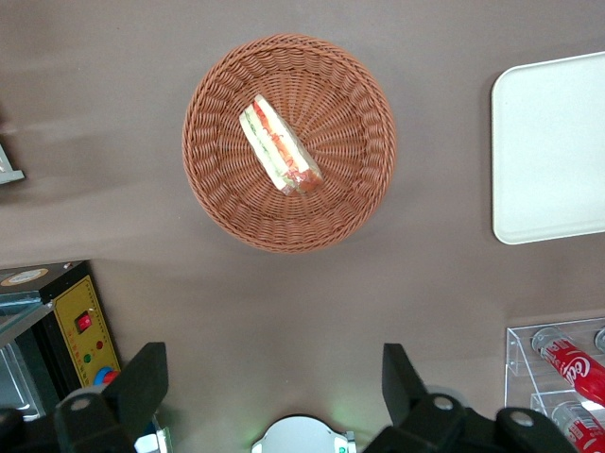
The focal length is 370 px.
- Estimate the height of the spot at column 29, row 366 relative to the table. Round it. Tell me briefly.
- It's 14 centimeters up.
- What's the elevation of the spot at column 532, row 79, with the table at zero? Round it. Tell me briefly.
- It's 0 centimeters up.
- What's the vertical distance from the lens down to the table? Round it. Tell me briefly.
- It's 57 centimeters up.
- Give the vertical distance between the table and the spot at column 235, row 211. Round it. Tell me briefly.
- It's 3 centimeters up.
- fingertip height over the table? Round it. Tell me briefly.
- I'd estimate 43 centimeters.
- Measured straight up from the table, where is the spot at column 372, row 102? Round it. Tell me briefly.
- Its height is 5 centimeters.
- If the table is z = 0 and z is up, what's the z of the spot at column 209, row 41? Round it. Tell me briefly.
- Its height is 0 centimeters.
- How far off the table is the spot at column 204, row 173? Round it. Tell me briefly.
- Its height is 4 centimeters.
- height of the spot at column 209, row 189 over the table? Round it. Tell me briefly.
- Its height is 4 centimeters.
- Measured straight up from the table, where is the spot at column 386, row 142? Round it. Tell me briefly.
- It's 6 centimeters up.
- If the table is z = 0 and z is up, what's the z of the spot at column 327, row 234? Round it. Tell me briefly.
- It's 5 centimeters up.
